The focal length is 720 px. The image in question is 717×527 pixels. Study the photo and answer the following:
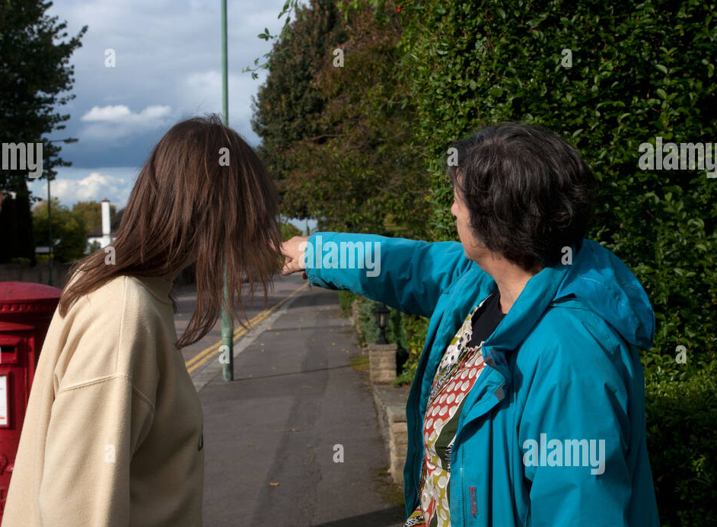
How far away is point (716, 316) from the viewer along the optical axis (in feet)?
13.1

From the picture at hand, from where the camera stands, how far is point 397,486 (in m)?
5.85

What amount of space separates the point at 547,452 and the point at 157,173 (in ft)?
3.65

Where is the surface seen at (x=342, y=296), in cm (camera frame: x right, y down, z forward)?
(-52, 107, 2300)

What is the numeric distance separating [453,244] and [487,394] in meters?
0.98

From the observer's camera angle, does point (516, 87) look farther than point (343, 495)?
No

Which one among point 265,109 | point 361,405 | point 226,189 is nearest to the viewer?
point 226,189

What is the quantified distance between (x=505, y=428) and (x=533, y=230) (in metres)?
0.47

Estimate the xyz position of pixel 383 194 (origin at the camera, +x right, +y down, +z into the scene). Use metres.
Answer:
(0.40, -1.10, 11.60)

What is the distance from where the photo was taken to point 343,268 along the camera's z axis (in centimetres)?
239

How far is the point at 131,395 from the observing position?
5.04ft

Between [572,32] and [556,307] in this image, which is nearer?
[556,307]

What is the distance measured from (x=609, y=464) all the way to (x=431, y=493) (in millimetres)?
582

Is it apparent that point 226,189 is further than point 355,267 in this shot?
No

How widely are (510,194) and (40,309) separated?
10.1 feet

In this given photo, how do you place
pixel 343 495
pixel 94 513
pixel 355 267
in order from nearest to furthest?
pixel 94 513 < pixel 355 267 < pixel 343 495

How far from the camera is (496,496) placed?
1.61 metres

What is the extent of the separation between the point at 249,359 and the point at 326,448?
7.01 m

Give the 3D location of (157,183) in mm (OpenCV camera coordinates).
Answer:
(-492, -196, 1774)

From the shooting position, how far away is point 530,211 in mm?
1749

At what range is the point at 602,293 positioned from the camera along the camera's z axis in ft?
5.45

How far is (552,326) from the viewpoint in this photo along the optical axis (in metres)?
1.62

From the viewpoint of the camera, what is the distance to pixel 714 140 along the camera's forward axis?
4034 millimetres
